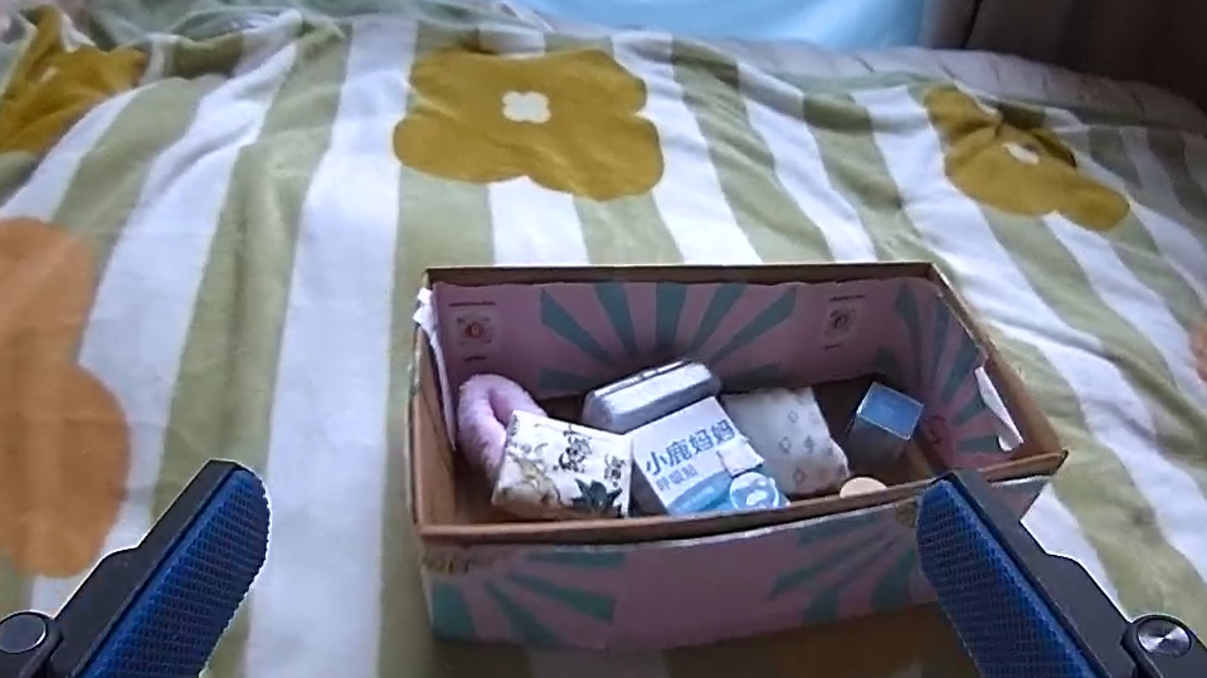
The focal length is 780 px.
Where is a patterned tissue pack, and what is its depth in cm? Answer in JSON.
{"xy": [565, 464], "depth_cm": 36.0}
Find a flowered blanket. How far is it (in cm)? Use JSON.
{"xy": [292, 288], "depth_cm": 48.1}
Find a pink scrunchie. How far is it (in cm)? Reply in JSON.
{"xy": [478, 411], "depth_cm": 40.3}
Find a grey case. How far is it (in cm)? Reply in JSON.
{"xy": [651, 393], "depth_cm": 42.8}
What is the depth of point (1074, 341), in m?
0.554
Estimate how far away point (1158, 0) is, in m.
1.002
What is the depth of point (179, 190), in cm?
50.3
